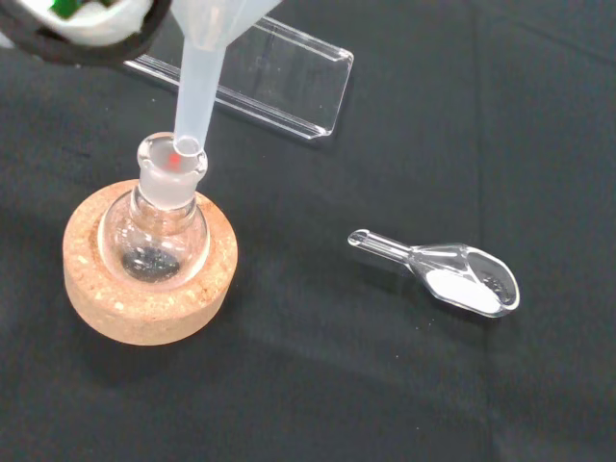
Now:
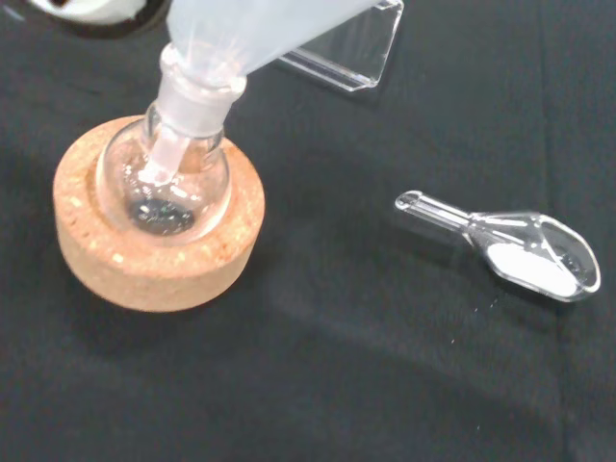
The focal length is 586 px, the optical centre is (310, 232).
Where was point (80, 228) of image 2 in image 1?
[87, 282]
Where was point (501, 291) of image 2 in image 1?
[438, 310]
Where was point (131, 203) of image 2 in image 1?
[127, 257]
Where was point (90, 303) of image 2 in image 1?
[95, 341]
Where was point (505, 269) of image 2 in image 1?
[440, 292]
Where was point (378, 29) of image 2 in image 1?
[331, 81]
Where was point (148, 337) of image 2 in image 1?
[144, 367]
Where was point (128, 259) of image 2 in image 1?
[127, 306]
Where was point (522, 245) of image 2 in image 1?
[454, 271]
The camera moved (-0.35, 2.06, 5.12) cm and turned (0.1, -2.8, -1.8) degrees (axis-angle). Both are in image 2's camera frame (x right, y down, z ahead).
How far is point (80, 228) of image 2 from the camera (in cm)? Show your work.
In image 1: (87, 282)
Lens distortion: small
With the camera's turn undone = (87, 282) rotated by (-0.1, 2.8, 1.8) degrees = (118, 276)
Disparity in y = 276 - 228 = 48 px
Pixels from centre = 276 - 232 = 44 px
Depth = (focal length * move down - pixels from centre * move ahead) / disparity = (586 * 2.06 - 44 * 5.12) / 48 = (1207.16 - 225.28) / 48 = 981.88 / 48 = 20.5 cm
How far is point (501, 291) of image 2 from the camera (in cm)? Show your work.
In image 1: (438, 310)
Lens distortion: small
With the camera's turn undone = (438, 310) rotated by (-0.1, 2.8, 1.8) degrees = (466, 316)
Disparity in x = 466 - 501 = -35 px
Pixels from centre = 466 - 310 = 156 px
Depth = (focal length * move right - pixels from centre * move ahead) / disparity = (586 * (-0.35) - 156 * 5.12) / (-35) = (-205.1 - 798.72) / (-35) = -1003.82 / (-35) = 28.7 cm
